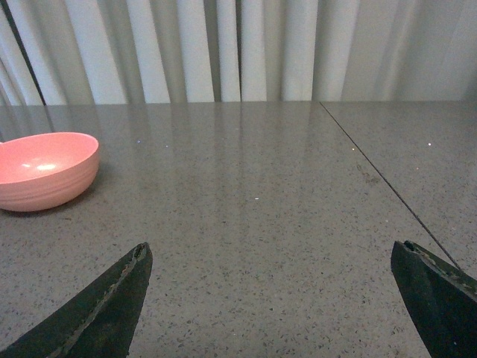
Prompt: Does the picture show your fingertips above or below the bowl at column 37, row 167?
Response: Below.

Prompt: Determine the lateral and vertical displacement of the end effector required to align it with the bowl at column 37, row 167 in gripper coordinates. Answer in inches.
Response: 10.5 inches to the left and 4.0 inches down.

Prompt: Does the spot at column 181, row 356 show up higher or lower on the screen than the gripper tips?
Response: Lower.

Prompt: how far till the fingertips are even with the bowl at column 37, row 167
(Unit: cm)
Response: About 25.9 centimeters.

